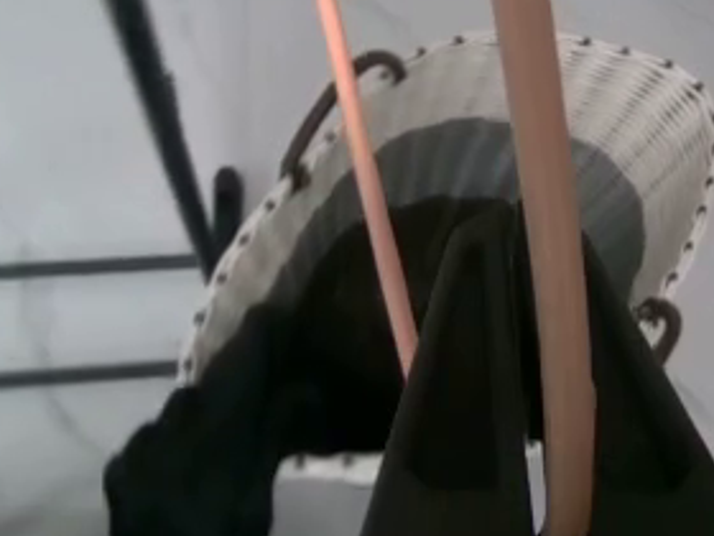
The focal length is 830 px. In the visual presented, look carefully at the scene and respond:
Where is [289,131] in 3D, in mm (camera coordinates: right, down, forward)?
(-94, -196, 1194)

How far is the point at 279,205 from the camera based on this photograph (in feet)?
2.130

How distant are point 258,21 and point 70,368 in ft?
1.890

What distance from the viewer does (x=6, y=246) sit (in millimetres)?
1111

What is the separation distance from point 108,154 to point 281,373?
2.166ft

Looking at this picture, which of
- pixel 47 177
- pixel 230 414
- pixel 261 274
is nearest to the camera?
pixel 230 414

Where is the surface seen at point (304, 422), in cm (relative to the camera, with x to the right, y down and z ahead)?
(-3.8, 11.6, 62.7)

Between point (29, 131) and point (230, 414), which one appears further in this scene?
point (29, 131)

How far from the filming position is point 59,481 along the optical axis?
3.299 feet

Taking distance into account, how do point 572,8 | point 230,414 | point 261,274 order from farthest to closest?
1. point 572,8
2. point 261,274
3. point 230,414

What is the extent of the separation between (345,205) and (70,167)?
0.483 m

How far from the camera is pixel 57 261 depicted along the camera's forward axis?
1105mm

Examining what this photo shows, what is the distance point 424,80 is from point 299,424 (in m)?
0.324

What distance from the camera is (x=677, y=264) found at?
2.140 feet

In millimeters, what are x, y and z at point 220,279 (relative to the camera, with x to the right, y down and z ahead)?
(-101, 9, 634)

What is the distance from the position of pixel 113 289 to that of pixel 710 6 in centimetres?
104.8

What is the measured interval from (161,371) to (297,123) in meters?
0.398

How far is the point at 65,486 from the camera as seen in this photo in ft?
3.292

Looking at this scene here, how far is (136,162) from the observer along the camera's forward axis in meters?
1.164

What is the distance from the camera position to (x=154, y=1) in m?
1.262

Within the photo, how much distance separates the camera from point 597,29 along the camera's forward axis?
1.293 meters

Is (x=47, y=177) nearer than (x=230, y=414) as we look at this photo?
No

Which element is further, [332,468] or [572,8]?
[572,8]
